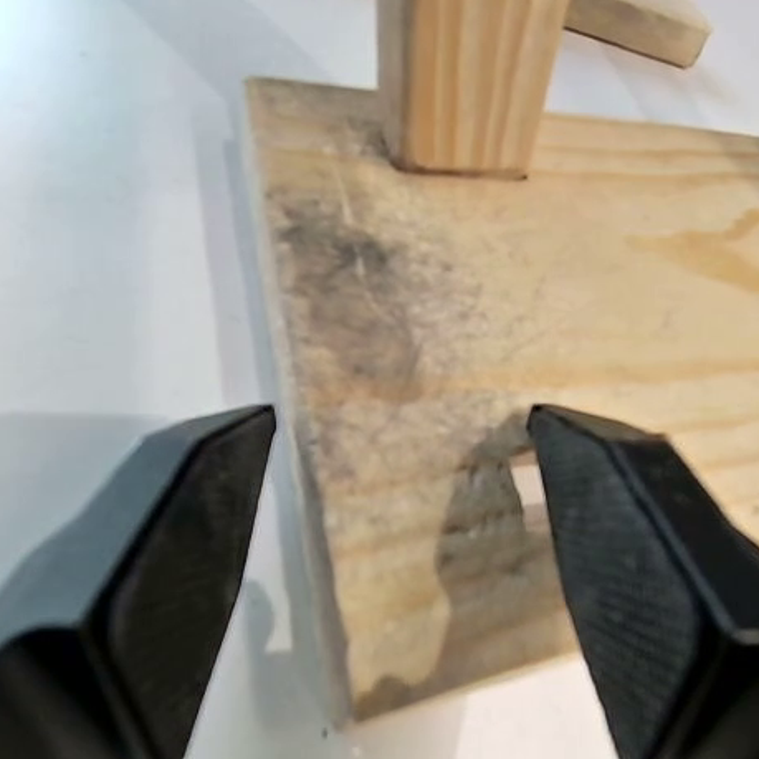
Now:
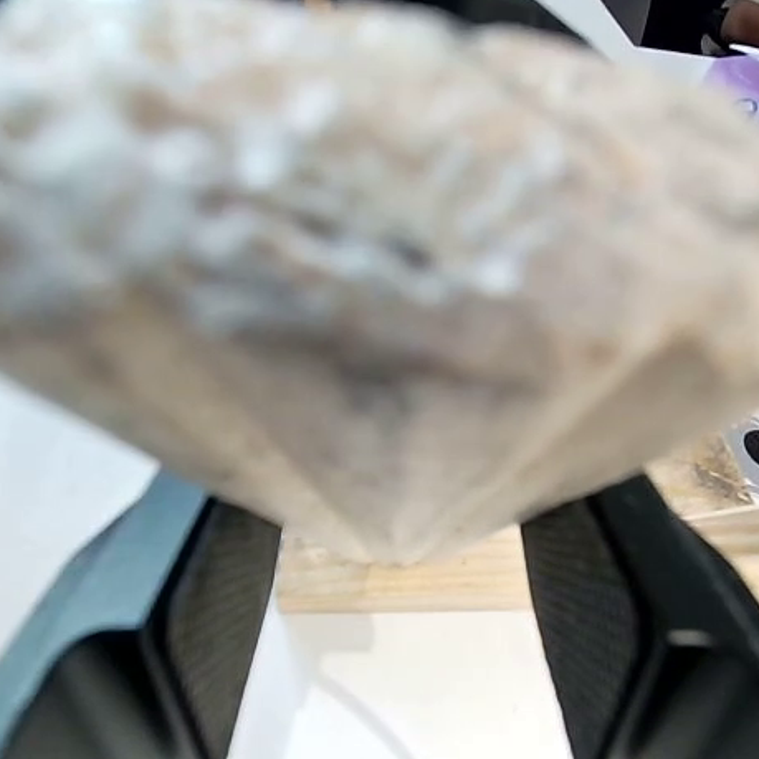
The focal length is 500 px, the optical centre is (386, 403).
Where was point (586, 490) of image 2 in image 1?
moved
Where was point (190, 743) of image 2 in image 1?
on the gripper
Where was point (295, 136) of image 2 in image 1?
out of view
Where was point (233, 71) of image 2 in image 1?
out of view
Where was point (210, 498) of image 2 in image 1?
on the gripper
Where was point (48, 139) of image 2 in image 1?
out of view
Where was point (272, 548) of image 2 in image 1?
on the gripper
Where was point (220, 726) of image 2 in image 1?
on the gripper
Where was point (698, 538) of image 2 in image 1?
on the gripper
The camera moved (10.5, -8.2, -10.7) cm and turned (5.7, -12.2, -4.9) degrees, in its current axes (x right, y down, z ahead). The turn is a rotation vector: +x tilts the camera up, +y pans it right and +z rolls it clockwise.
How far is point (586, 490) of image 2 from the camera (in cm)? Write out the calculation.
Match in image 1: it moved, so can't triangulate
Estimated depth ~ 6.6 cm
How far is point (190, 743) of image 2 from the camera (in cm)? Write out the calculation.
Match in image 1: it moves with the camera, so can't triangulate
Estimated depth ~ 6.2 cm
